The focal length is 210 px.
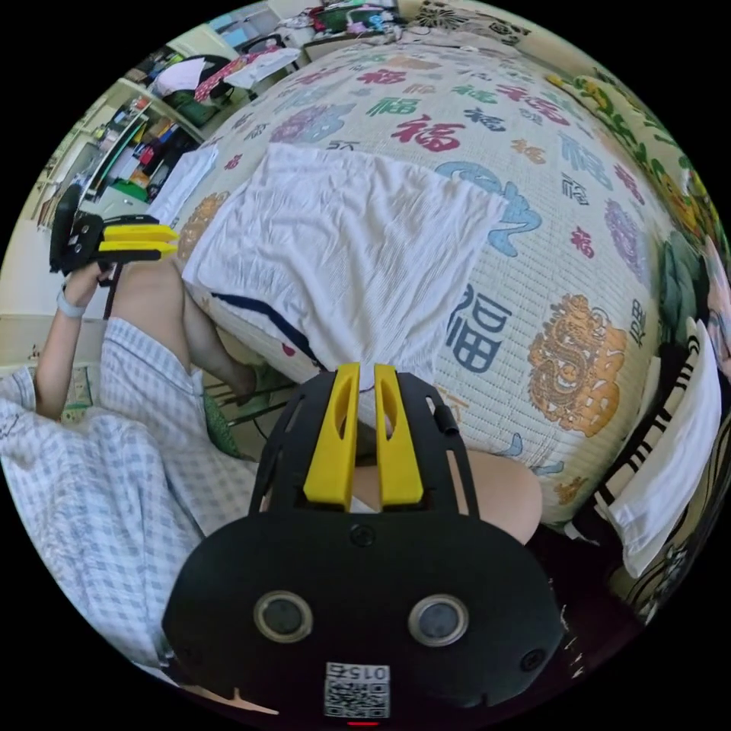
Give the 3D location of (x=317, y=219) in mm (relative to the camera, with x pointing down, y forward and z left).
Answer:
(-195, 231, 61)

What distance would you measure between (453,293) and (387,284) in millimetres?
69

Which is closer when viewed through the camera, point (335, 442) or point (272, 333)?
point (335, 442)

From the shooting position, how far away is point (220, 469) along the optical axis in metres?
0.213

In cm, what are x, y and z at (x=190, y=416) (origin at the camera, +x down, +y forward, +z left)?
(6.4, 24.3, 25.0)

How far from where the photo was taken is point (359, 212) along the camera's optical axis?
0.715ft

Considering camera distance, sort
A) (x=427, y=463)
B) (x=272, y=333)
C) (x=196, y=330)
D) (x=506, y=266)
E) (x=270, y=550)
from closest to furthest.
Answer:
(x=270, y=550)
(x=427, y=463)
(x=506, y=266)
(x=272, y=333)
(x=196, y=330)

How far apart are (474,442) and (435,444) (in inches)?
7.18

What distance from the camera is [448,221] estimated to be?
7.64 inches

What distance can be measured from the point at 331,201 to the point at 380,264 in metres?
0.124

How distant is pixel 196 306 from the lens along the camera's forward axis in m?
0.341

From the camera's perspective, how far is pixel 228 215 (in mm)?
265

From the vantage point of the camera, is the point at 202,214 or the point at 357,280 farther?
the point at 202,214

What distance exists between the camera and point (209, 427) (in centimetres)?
28.1

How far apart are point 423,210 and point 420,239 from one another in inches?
1.67

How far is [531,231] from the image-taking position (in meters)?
0.177

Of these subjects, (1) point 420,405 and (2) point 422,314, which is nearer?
(1) point 420,405

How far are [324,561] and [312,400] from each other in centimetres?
6.3

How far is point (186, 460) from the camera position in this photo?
195 mm

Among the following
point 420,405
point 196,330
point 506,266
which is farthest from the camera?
point 196,330

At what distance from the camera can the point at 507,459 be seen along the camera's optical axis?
7.98 inches

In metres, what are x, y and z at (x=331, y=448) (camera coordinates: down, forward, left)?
(0.027, 0.072, 0.012)

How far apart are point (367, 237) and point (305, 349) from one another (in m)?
0.147
